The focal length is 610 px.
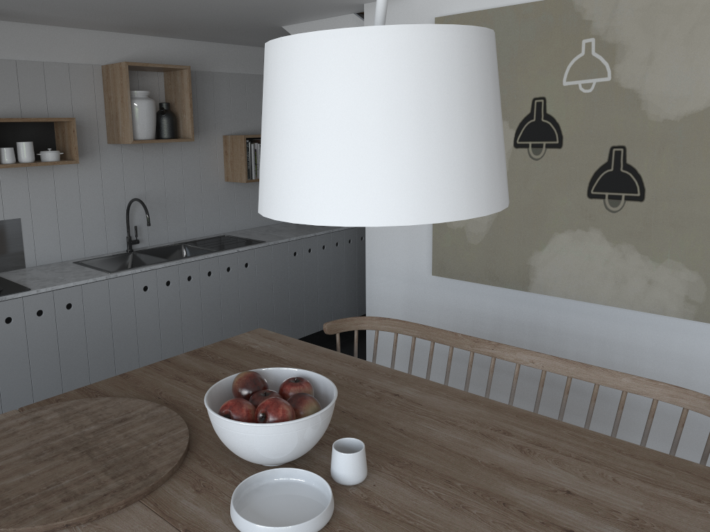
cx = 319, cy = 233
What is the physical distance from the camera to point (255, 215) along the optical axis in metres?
4.88

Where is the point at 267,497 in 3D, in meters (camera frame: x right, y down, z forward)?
(-0.11, 0.57, 1.32)

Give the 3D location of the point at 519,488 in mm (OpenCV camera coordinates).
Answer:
(436, 555, 1330)

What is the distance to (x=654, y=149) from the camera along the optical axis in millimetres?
2269

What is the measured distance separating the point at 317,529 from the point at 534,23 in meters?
2.13

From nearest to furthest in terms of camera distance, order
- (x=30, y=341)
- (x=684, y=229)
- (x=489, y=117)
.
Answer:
1. (x=489, y=117)
2. (x=684, y=229)
3. (x=30, y=341)

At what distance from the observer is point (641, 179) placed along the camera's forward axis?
2.31 meters

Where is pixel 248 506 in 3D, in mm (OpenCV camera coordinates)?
(-147, 573, 1283)

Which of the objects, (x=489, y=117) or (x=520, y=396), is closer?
(x=489, y=117)

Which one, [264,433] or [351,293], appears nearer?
[264,433]

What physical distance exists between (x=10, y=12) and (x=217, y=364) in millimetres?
2294

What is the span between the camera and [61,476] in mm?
1384

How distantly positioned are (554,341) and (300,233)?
2.26 m

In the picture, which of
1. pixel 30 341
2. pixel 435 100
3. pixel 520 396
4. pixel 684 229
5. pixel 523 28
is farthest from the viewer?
pixel 30 341

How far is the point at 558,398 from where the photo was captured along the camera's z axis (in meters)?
2.72

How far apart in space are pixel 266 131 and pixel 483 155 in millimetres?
353

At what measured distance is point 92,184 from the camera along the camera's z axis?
3.86 m

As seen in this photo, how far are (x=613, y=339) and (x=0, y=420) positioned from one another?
7.38ft

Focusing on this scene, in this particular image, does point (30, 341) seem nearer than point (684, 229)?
No

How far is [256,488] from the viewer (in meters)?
1.35

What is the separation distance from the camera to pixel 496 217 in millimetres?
2745

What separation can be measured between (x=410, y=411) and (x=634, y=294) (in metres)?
1.22

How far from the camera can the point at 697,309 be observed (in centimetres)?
225
